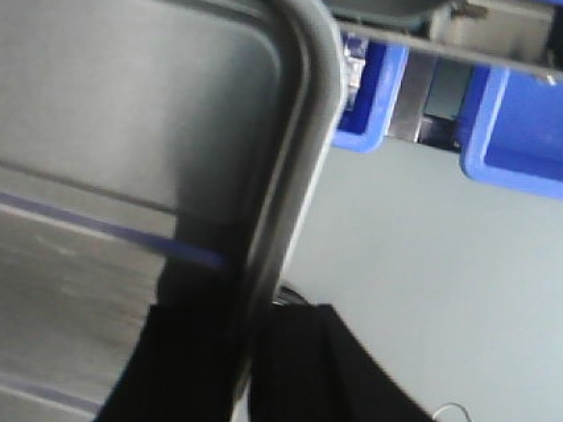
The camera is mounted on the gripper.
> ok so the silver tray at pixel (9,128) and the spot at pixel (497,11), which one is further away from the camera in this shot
The spot at pixel (497,11).
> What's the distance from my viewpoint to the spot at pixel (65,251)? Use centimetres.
13.9 centimetres.
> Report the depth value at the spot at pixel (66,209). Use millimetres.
136 millimetres.
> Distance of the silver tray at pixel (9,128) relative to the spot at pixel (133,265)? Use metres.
0.039 metres.
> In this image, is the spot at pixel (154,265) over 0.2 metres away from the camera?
No.
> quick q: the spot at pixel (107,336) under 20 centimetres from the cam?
Yes.
